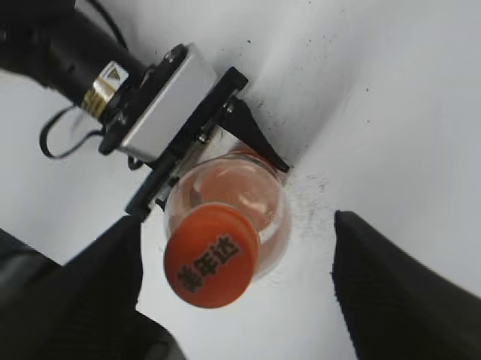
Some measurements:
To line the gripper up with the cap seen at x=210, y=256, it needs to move 8 millimetres left.
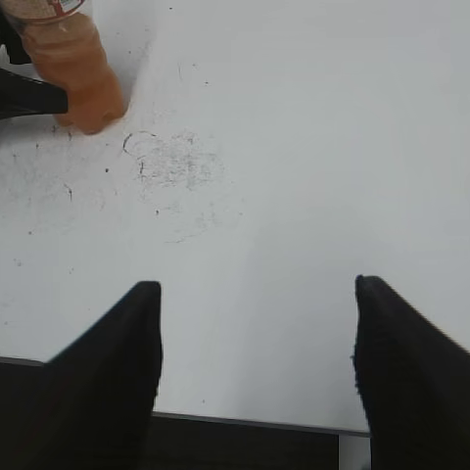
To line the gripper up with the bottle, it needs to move 131 millimetres left.
